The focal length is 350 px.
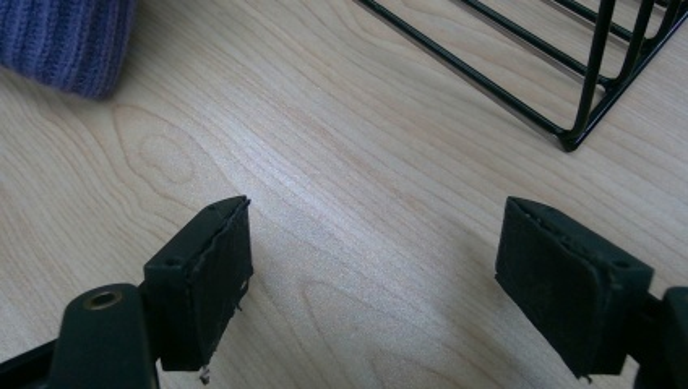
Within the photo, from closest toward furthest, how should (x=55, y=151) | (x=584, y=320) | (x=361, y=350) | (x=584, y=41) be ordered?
(x=584, y=320) < (x=361, y=350) < (x=55, y=151) < (x=584, y=41)

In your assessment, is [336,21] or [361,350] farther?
[336,21]

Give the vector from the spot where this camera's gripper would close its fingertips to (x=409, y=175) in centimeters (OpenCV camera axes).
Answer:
(1.4, -1.3, 1.2)

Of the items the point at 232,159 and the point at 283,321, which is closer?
the point at 283,321

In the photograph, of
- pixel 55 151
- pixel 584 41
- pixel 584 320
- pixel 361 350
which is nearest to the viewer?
pixel 584 320

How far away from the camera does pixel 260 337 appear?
0.10 m

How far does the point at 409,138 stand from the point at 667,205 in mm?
91

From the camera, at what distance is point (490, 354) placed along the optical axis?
0.10 m

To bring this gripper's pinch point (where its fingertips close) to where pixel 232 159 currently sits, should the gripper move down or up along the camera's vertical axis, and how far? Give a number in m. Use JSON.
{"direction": "up", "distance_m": 0.019}

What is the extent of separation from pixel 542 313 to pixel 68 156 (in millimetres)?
153

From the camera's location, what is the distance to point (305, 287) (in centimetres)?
10.9

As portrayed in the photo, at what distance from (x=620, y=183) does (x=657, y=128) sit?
31 millimetres

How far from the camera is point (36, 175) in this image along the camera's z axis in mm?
121

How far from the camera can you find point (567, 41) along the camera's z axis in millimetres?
149

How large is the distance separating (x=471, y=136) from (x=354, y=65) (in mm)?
54

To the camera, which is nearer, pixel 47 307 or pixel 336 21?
pixel 47 307

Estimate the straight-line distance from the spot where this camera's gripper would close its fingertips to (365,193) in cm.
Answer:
1.1

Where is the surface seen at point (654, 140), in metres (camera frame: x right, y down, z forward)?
(0.117, -0.020, 0.131)

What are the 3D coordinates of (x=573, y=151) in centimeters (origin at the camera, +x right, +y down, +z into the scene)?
(8.5, -1.6, 12.9)

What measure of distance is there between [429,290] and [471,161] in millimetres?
49

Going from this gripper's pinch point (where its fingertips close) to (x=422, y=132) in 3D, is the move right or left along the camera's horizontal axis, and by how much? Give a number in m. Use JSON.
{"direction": "right", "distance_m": 0.021}

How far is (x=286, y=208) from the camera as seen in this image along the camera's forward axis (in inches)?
4.67

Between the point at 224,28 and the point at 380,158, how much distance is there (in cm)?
9.0

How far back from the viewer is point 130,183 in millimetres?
121

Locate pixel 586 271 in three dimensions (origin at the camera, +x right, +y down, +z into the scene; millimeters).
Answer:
(43, 14, 62)

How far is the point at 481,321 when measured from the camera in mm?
106

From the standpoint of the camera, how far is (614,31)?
0.15 m
